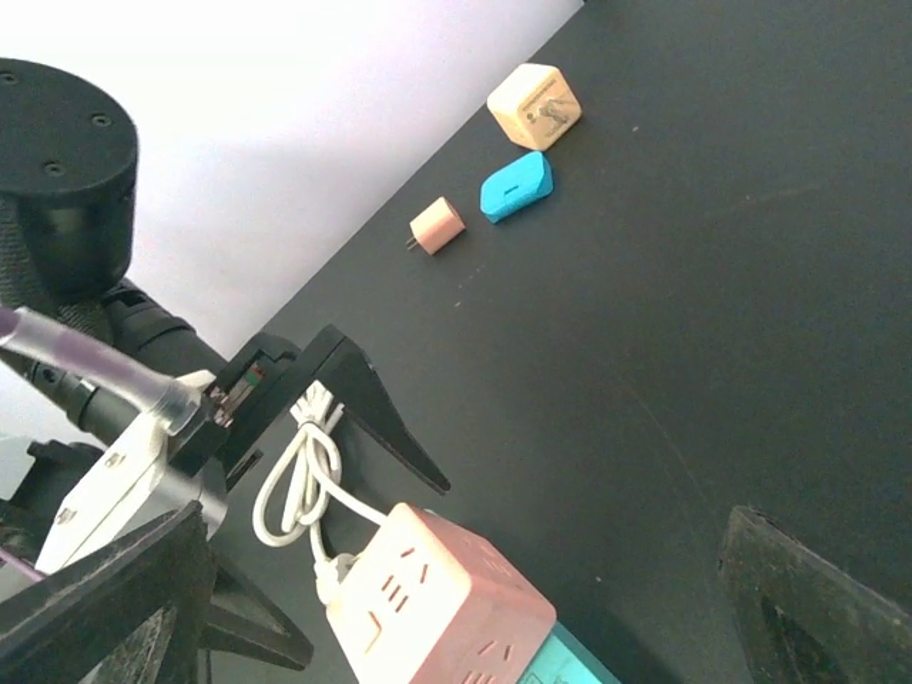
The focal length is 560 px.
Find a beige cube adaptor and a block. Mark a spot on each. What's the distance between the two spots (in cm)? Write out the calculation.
Beige cube adaptor: pixel (533, 106), depth ≈ 49.3 cm
Block: pixel (432, 609), depth ≈ 20.0 cm
Difference across the image ≈ 31.7 cm
Depth difference = 49.3 - 20.0 = 29.3 cm
Straight-line distance = sqrt(difference across the image^2 + depth difference^2) = sqrt(31.7^2 + 29.3^2) = 43.2 cm
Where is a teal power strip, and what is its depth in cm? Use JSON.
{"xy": [562, 661], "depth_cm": 22.1}
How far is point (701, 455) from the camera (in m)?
0.268
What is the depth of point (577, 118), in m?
0.515
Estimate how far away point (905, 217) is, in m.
0.273
